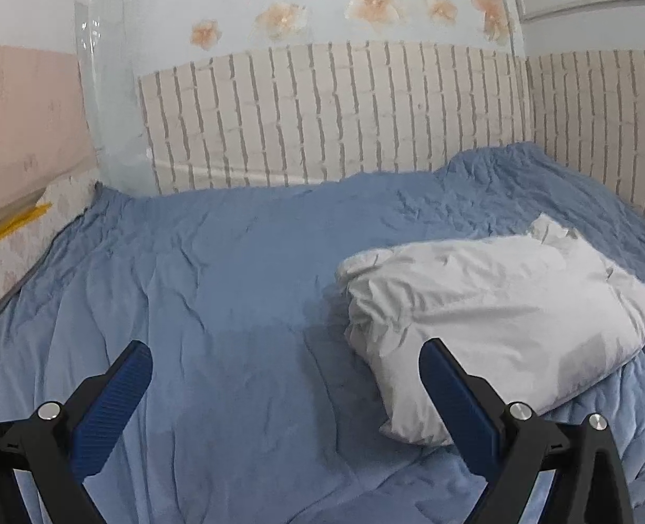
Between the spot at (131, 439) and the brick-pattern wall panel located at (337, 117), the more distant from the lens is the brick-pattern wall panel located at (337, 117).
Between the spot at (428, 23) and the spot at (181, 168), the more distant from the lens is the spot at (181, 168).
Between the spot at (278, 167) and the spot at (300, 61), the more distant from the lens is the spot at (278, 167).
The estimated distance from the spot at (428, 23) to the brick-pattern wall panel located at (337, 117) is 0.62 m.
Along the camera's viewing axis, the spot at (236, 104) is 1.28 m out.
The range from the camera to the spot at (529, 143) is 1.22 m.
